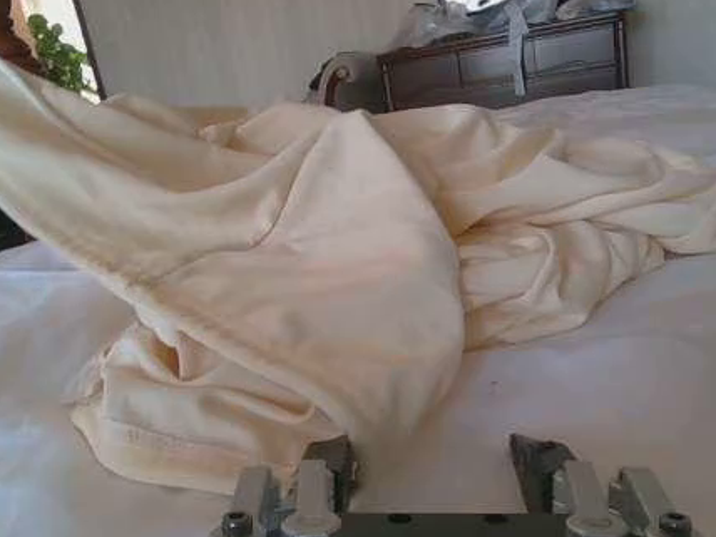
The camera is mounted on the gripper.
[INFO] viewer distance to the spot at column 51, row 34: 15.3 ft
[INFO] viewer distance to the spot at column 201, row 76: 14.1 ft
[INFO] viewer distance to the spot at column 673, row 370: 0.8 ft
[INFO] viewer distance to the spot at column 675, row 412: 0.7 ft
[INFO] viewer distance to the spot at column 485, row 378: 0.9 ft
